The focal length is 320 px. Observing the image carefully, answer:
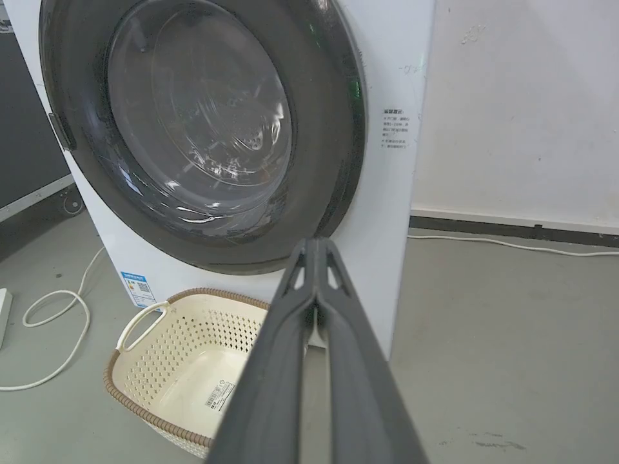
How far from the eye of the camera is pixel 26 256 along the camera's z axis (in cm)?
105.7

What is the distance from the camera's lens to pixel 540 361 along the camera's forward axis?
0.624 metres

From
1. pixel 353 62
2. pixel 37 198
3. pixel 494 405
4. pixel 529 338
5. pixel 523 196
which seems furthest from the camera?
pixel 37 198

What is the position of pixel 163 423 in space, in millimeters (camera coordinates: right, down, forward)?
(-197, 258, 419)

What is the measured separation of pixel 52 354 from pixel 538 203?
131.3 cm

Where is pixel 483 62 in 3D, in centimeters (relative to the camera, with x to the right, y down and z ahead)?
(42.9, -41.8, 76.3)

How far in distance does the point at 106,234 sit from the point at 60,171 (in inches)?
30.16

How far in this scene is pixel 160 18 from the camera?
15.79 inches

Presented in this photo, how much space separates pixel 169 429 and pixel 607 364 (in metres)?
0.805

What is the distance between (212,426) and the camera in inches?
21.60

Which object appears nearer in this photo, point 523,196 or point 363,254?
point 363,254

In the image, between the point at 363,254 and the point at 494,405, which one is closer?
the point at 363,254

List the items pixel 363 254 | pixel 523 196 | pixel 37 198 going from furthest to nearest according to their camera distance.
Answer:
pixel 37 198, pixel 523 196, pixel 363 254

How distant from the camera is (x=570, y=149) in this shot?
802mm

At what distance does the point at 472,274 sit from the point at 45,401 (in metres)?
1.026

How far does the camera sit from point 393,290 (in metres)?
0.512

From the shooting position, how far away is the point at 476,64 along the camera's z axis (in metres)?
0.770

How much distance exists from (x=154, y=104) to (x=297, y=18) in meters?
0.290

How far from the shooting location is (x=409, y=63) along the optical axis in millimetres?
337

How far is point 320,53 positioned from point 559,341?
0.751 meters

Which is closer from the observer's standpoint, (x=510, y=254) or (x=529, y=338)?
(x=529, y=338)

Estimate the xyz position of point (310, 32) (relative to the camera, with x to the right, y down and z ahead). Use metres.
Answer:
(0.001, -0.206, 0.321)

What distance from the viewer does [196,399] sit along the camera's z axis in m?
0.594
